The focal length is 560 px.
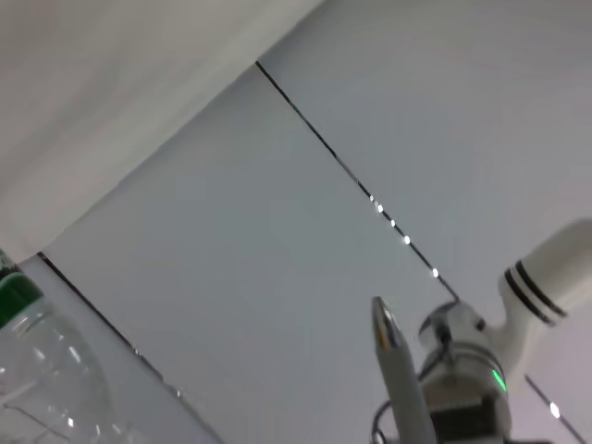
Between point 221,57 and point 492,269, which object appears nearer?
point 221,57

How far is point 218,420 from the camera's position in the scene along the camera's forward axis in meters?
0.838

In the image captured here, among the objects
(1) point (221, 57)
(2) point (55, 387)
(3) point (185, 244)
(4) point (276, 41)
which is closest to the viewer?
(2) point (55, 387)

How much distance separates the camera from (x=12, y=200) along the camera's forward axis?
44.4 centimetres

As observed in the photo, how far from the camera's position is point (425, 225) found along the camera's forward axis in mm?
778

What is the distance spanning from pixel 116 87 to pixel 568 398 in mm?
735

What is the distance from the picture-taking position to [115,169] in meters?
0.655

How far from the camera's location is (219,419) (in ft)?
2.749

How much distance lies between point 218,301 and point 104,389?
53.3cm

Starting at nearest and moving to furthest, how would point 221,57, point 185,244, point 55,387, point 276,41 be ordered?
point 55,387
point 221,57
point 276,41
point 185,244

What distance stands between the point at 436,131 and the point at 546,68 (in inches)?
6.29

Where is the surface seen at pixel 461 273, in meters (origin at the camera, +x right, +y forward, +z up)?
(0.222, 0.785, -0.070)

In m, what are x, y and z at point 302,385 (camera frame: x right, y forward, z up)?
(0.000, 0.823, -0.237)

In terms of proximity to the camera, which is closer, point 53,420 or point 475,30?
point 53,420

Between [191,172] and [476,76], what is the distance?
408mm

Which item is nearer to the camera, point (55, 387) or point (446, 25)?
point (55, 387)

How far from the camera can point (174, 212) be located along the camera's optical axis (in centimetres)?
79.8

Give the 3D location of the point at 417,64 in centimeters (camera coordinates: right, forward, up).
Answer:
(15.3, 74.6, 21.1)

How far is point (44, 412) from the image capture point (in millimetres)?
260

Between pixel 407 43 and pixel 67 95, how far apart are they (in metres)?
0.519

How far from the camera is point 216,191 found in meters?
0.791

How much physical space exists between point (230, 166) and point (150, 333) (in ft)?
0.897

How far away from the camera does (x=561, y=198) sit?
76.1 centimetres
